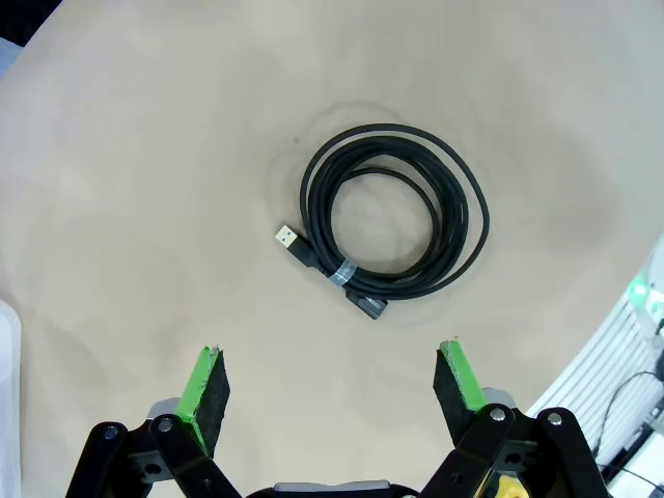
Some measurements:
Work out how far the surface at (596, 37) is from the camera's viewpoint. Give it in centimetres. 27.7
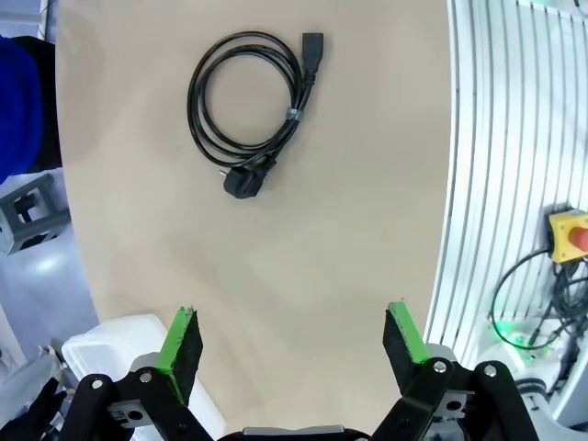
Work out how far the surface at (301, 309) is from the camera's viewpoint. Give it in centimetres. 46.6
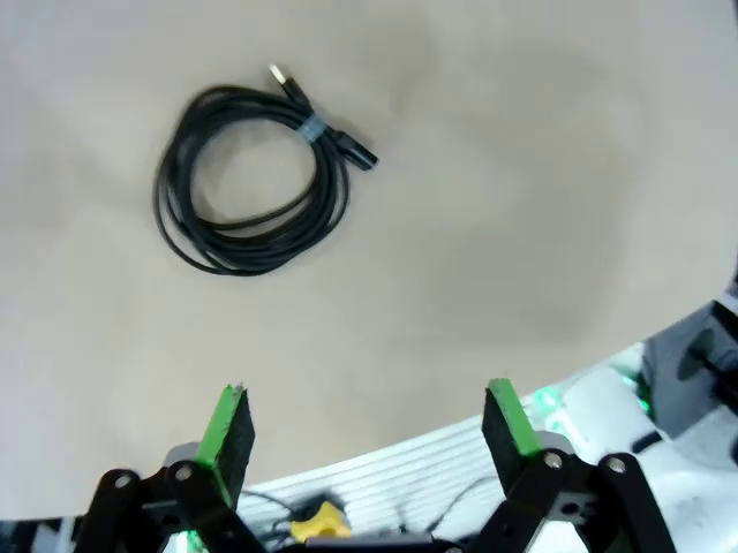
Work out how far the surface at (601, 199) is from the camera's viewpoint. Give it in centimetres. 33.8
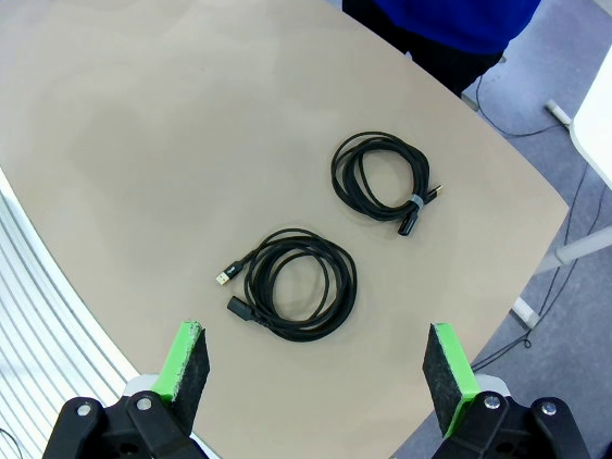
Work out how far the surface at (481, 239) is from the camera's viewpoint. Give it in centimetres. 50.4
